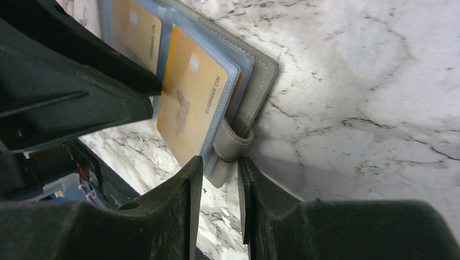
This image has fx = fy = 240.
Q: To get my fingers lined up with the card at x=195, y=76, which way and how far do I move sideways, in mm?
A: My estimate is 14mm left.
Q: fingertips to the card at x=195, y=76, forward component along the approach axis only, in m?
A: About 0.030m, forward only.
